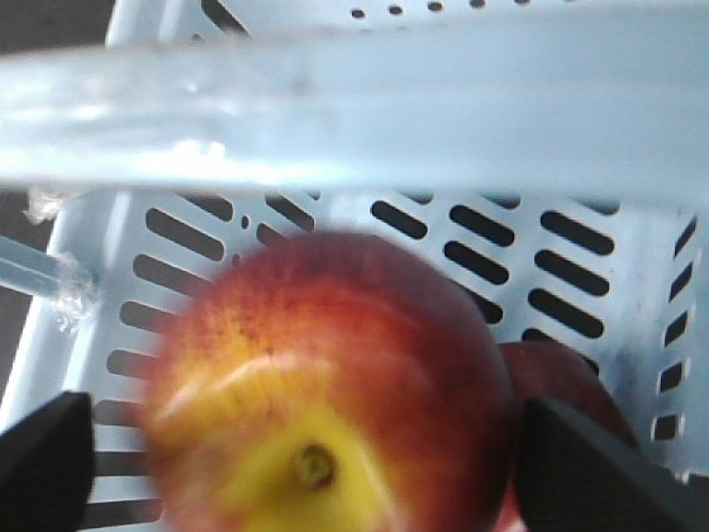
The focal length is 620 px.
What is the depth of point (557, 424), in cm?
10.5
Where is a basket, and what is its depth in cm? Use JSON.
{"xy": [603, 275], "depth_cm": 27.0}
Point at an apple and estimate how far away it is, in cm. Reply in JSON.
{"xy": [329, 417], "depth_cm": 9.6}
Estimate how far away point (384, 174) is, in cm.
7.0
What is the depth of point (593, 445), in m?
0.097
